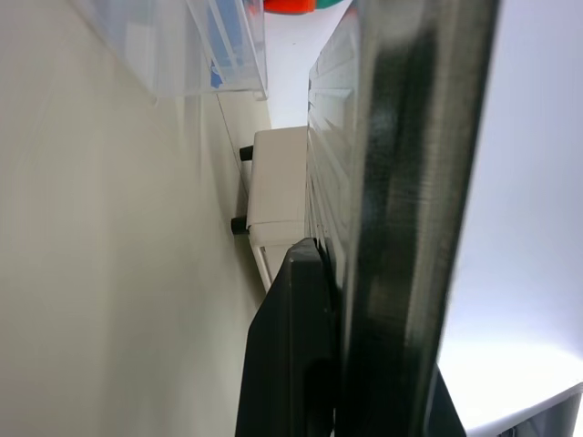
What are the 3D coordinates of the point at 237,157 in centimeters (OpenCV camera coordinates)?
(-5.1, -5.9, 34.3)

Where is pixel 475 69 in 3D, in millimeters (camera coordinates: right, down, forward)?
(24, -20, 47)

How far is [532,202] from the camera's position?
77.8 cm

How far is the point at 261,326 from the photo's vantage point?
0.063 metres

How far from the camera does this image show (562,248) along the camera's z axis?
2.651 feet

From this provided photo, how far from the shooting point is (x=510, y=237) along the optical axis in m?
0.809

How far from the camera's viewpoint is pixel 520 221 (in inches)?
31.30

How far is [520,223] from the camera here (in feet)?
2.611

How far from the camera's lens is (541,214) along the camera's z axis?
78.7cm

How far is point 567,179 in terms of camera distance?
2.486 ft

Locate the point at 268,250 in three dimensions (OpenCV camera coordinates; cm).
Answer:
(-1.8, 2.5, 28.5)

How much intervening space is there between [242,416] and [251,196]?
10.10 inches

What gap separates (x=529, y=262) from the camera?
82.5cm
